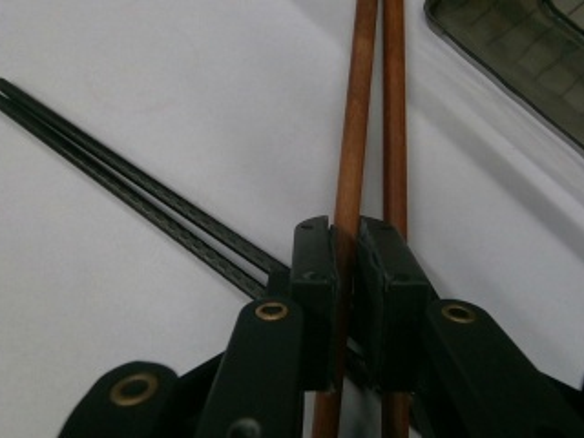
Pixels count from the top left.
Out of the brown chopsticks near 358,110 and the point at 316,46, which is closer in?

Closer: the brown chopsticks near 358,110

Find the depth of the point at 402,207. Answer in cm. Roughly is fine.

The point at 402,207 sits about 11 cm away.

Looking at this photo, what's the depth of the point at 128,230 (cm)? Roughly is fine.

Looks like 12 cm.

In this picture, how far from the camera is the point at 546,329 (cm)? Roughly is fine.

The depth is 11 cm.

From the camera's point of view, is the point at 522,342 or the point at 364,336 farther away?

The point at 522,342, it's more distant.

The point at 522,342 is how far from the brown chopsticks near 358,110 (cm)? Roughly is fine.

approx 8 cm

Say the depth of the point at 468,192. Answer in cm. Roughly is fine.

That's 12 cm.

